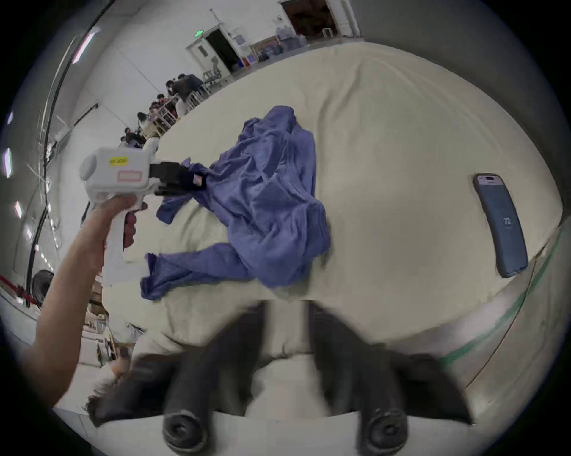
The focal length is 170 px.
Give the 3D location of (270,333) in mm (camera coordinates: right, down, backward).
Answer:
(-18, 127, -177)

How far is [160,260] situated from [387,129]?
1.728 feet

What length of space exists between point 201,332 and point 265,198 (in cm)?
23.2

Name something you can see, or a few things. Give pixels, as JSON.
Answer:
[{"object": "phone", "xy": [501, 225]}]

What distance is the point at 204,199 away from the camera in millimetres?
287

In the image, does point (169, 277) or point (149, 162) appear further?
point (169, 277)

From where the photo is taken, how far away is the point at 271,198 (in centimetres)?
21.2

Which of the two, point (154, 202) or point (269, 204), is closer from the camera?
point (269, 204)

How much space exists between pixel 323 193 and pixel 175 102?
5.343 meters

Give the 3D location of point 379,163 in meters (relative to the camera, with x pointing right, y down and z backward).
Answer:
(0.134, -0.093, -0.207)

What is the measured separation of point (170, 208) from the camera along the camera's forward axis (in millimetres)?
362

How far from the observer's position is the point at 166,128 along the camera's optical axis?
380.0 cm

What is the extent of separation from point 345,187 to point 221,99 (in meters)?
0.935

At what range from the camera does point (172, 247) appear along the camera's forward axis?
1.051 ft

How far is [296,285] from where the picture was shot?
0.191 meters

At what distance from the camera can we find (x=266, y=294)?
0.199m

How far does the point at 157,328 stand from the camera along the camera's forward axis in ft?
0.845

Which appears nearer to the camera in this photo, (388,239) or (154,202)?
(388,239)
